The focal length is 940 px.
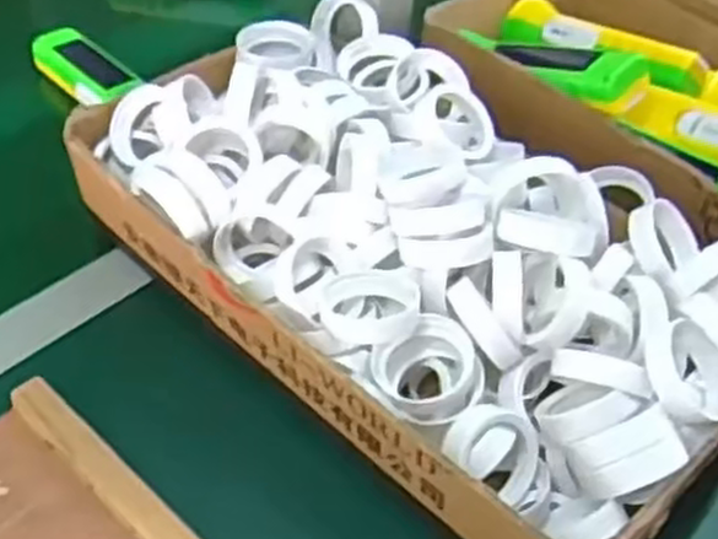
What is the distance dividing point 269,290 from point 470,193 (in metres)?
0.13

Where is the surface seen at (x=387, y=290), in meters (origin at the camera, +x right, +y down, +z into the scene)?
(0.015, 0.011, 0.511)

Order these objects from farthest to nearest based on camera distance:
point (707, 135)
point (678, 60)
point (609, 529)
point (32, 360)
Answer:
point (678, 60) > point (707, 135) > point (32, 360) > point (609, 529)

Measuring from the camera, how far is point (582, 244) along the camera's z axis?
514 millimetres

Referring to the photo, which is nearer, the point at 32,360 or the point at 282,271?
the point at 282,271

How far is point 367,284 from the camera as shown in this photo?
51.4 centimetres

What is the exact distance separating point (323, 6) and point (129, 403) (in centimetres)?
32.7

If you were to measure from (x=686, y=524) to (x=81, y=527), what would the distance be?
0.32 m

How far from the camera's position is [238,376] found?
1.778 feet

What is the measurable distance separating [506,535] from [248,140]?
26.3cm

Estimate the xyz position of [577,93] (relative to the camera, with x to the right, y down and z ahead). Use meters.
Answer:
(0.142, -0.114, 0.622)

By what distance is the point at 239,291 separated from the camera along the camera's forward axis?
0.51m

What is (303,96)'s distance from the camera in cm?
58.7

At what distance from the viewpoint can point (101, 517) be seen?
0.48 meters

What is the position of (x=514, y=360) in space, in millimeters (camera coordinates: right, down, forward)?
(83, 49, 506)

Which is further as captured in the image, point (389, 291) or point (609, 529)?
point (389, 291)

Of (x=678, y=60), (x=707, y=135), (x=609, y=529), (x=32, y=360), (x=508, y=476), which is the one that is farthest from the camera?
(x=678, y=60)

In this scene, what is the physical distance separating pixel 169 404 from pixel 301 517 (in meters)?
0.10

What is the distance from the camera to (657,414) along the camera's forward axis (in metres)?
0.47

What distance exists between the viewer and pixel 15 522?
1.574 feet

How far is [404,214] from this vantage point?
0.55 m

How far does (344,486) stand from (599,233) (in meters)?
0.20
